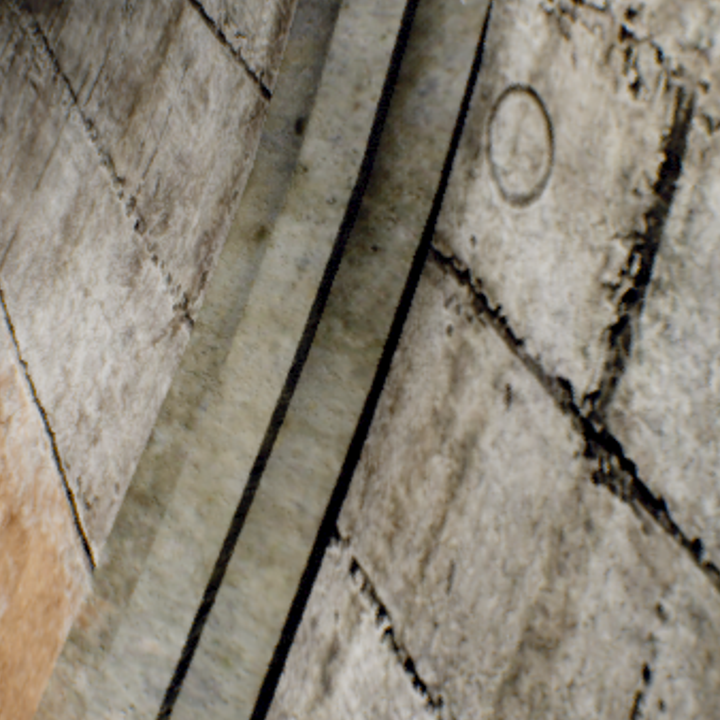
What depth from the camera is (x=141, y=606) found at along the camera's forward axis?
74 centimetres

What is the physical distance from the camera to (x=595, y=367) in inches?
26.6

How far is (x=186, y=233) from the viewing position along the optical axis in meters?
0.95

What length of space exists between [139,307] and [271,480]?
0.36 metres

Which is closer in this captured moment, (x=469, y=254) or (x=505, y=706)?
(x=505, y=706)

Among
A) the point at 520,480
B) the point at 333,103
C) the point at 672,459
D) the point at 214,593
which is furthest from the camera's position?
the point at 333,103

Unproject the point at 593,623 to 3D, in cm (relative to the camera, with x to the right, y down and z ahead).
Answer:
(20, 23, 64)

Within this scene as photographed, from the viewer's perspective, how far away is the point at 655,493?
25.1 inches

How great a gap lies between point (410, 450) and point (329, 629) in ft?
0.67

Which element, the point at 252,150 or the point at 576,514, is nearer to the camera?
the point at 576,514

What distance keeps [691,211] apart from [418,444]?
34 cm

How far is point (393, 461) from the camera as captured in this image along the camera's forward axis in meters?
0.75

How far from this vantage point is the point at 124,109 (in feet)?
3.54

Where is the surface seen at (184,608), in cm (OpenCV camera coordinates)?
(-19, 26, 72)

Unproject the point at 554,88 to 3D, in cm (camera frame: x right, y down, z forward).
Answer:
(20, -28, 72)

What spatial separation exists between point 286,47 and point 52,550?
737 millimetres

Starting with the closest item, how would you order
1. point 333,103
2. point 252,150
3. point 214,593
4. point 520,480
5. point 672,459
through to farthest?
1. point 672,459
2. point 520,480
3. point 214,593
4. point 333,103
5. point 252,150

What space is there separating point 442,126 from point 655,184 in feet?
0.76

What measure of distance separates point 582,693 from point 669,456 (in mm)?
219

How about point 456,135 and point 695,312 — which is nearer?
point 695,312

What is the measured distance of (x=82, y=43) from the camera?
1.18 metres

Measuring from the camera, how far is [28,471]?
941mm

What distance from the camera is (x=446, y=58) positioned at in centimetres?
77
